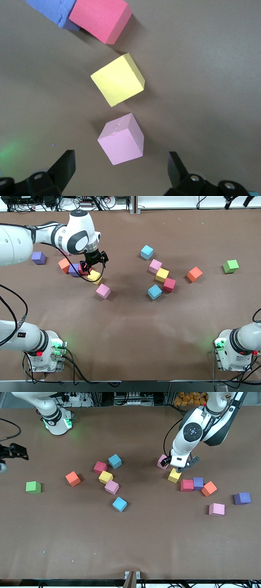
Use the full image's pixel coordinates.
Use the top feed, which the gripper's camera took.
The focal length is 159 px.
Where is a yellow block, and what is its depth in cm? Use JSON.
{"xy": [117, 79], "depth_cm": 23.3}
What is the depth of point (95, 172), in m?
0.38
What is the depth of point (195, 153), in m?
0.33
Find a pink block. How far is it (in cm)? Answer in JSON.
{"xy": [121, 139], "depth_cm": 26.7}
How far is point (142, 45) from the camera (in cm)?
27.3
